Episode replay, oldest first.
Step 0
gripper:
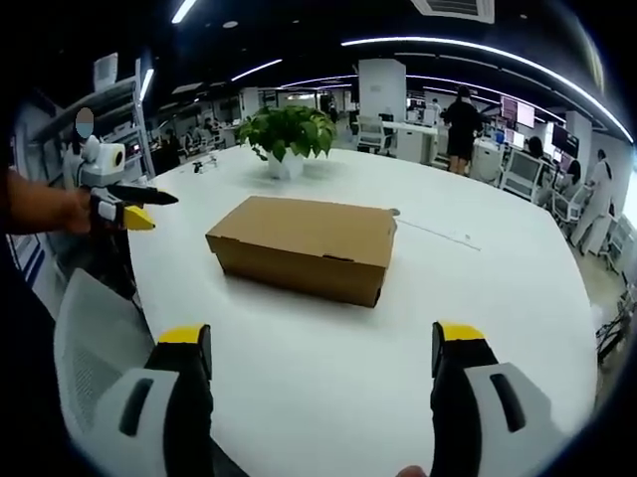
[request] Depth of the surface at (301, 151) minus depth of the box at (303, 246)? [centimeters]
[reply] ~40.8 cm
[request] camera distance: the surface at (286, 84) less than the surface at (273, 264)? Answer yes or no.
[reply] No
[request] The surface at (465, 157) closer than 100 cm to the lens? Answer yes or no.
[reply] No
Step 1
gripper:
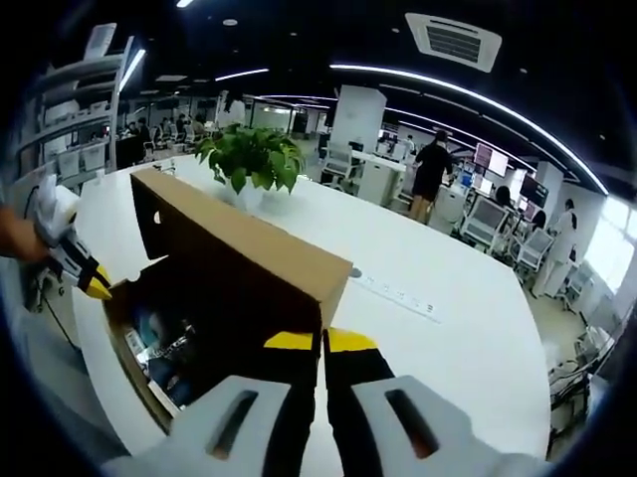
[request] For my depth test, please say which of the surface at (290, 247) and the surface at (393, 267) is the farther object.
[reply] The surface at (393, 267)
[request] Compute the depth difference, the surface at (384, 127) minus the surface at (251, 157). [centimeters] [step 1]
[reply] ~488.5 cm
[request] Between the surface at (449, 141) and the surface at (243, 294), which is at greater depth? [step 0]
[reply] The surface at (449, 141)
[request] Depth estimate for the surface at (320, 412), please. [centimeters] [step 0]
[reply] ~17.4 cm
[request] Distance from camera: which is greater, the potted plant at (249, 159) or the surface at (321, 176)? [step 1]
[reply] The surface at (321, 176)
